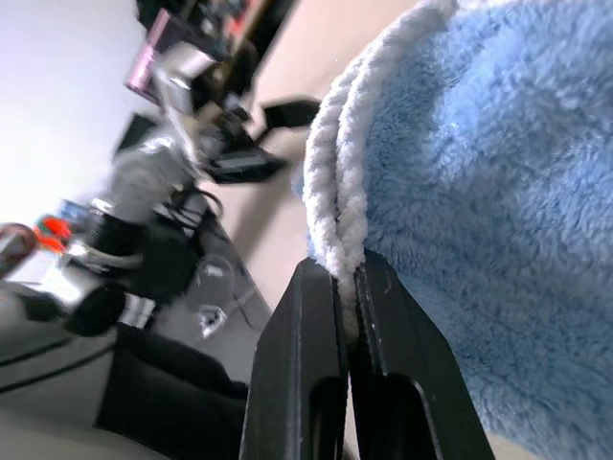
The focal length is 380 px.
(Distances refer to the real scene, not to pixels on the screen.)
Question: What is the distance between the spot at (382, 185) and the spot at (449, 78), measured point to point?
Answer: approximately 1.2 inches

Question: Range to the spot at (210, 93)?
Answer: approximately 12.3 inches

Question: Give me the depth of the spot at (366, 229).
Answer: approximately 3.1 inches

